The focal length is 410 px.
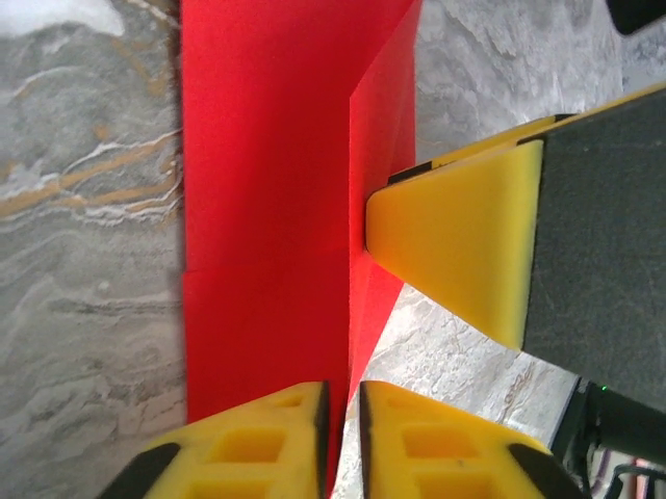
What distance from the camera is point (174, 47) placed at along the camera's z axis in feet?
0.277

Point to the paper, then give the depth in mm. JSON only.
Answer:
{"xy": [265, 177], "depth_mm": 103}

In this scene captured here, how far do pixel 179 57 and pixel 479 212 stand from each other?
69 mm

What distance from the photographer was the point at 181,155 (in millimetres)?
87

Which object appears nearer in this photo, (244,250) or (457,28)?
(244,250)

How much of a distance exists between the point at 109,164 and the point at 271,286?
0.150 ft

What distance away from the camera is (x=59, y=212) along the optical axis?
0.232ft

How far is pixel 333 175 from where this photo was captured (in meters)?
0.114

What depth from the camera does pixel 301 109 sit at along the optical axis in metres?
0.109

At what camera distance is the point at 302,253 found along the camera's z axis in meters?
0.110

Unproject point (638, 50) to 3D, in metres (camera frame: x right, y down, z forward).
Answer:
(0.359, -0.239, 0.482)

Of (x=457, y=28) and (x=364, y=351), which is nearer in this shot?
(x=364, y=351)

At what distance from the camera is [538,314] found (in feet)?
0.223

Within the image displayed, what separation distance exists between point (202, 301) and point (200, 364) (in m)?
0.014

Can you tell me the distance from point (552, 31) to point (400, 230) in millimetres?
272

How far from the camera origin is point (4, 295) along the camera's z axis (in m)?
0.065

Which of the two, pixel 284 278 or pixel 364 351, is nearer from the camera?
pixel 284 278

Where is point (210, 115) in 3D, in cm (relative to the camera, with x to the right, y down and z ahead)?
(-2.8, -3.0, 9.0)
